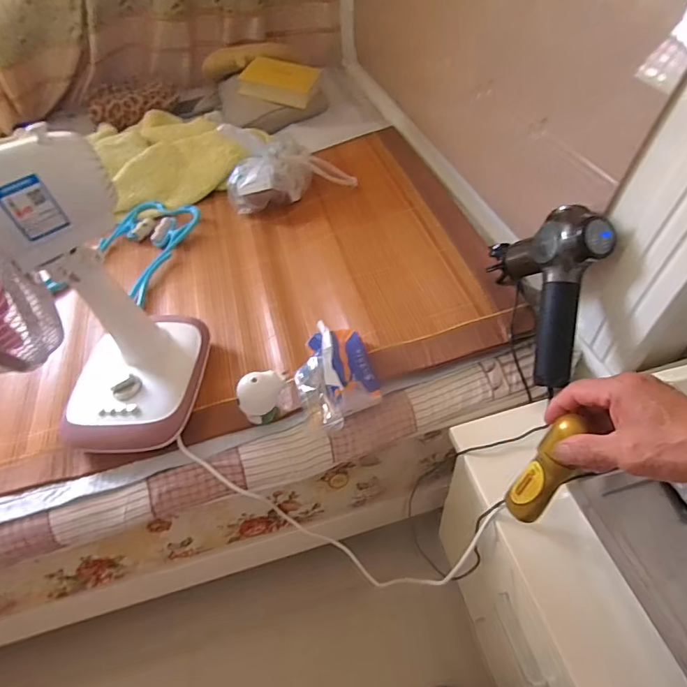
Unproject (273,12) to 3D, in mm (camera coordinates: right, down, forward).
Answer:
(-248, -1172, 1575)

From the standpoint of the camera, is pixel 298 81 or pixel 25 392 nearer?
pixel 25 392

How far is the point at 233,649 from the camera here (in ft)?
4.549

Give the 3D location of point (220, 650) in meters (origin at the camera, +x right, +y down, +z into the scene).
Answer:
(-0.379, 0.948, 1.376)

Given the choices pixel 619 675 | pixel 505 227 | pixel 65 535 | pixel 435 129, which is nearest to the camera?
pixel 619 675

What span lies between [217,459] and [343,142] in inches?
36.07

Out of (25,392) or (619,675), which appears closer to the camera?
(619,675)

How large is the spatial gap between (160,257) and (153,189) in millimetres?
264

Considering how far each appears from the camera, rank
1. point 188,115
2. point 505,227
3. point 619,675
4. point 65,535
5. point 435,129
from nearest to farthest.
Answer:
point 619,675
point 65,535
point 505,227
point 435,129
point 188,115

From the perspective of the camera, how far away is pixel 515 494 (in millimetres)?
426

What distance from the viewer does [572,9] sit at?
0.652m

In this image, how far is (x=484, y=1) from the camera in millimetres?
835

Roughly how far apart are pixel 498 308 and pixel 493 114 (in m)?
0.379

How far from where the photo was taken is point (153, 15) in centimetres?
149.9

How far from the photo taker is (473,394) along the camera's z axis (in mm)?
711

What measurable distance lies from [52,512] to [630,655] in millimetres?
733

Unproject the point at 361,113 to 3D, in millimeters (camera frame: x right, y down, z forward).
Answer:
(56, -721, 1395)

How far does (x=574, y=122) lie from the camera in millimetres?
668

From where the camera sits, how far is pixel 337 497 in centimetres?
78.1

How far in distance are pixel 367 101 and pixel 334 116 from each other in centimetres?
26.4

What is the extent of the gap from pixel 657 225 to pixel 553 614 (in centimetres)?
47.6

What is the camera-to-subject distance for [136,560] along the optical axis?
74.8cm

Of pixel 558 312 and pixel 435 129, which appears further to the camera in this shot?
pixel 435 129
